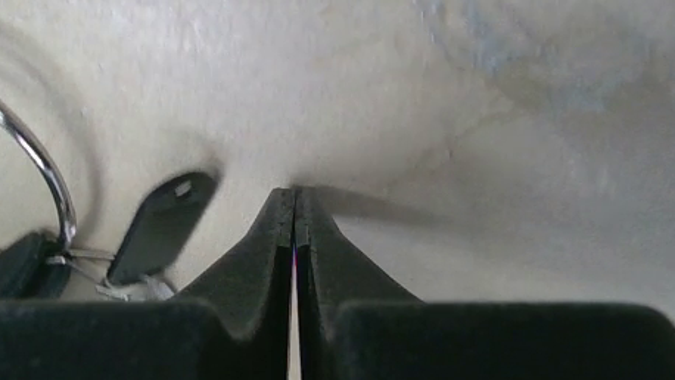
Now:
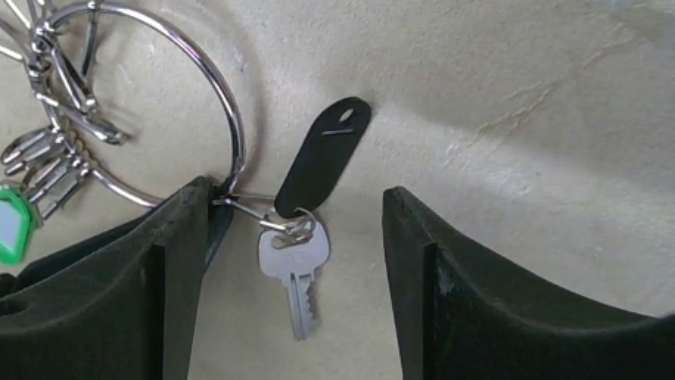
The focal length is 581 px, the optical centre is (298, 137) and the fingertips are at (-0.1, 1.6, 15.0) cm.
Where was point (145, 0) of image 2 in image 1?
out of view
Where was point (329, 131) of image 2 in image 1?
[164, 206]
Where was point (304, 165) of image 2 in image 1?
[140, 236]
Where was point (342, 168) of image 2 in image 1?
[188, 235]
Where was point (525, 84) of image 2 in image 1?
[395, 150]
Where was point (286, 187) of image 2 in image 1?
[122, 254]
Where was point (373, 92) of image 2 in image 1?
[226, 149]
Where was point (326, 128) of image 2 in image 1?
[161, 204]
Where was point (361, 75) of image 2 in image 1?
[213, 130]
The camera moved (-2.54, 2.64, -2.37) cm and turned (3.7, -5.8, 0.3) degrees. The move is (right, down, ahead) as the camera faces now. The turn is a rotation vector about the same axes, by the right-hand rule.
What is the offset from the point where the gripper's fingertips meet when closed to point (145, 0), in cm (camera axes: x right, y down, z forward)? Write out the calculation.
In image 1: out of view, so can't triangulate
Depth by eye ≈ 19.0 cm
Right of the camera = (x - centre x) * depth / focal length = (145 - 298) * 19.0 / 581 = -5.0 cm
Down from the camera = (y - centre y) * depth / focal length = (0 - 137) * 19.0 / 581 = -4.5 cm
From the fingertips = (right, down, depth) - fingertips = (-5.0, -4.5, 19.0) - (-0.1, 1.6, 15.0) = (-4.9, -6.1, 4.0) cm
Between the fingers? no
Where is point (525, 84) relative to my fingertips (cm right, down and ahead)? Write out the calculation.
In image 1: (395, 150)
Lens distortion: small
Corrected for the turn = (395, 150) rotated by (-3.7, 5.8, -0.3) degrees = (457, 188)
Disparity in y = 188 - 84 = 104 px
Pixels from centre = 188 - 137 = 51 px
Depth = (focal length * move down - pixels from centre * move ahead) / disparity = (581 * 2.64 - 51 * (-2.37)) / 104 = (1533.84 - (-120.87)) / 104 = 1654.71 / 104 = 15.9 cm
Right of the camera = (x - centre x) * depth / focal length = (525 - 298) * 15.9 / 581 = 6.2 cm
Down from the camera = (y - centre y) * depth / focal length = (84 - 137) * 15.9 / 581 = -1.5 cm
From the fingertips = (right, down, depth) - fingertips = (6.2, -1.5, 15.9) - (-0.1, 1.6, 15.0) = (6.3, -3.1, 0.9) cm
Between the fingers? no
